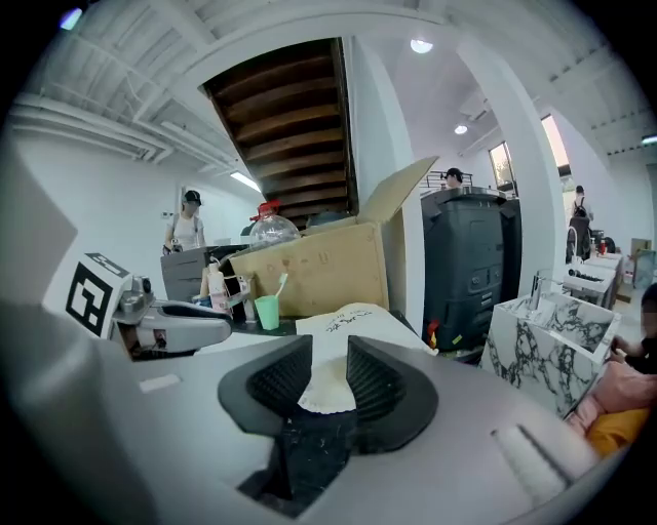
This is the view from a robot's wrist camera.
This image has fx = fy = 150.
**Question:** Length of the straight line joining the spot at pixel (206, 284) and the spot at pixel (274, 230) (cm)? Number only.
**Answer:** 34.7

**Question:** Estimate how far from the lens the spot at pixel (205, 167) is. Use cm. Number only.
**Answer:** 207.6

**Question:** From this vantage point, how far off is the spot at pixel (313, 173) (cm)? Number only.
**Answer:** 193.7

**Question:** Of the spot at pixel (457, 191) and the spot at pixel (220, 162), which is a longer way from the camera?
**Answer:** spot at pixel (220, 162)

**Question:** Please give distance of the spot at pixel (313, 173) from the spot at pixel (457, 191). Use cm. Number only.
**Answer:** 179.2

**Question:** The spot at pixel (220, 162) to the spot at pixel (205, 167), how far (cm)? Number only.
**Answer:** 37.1

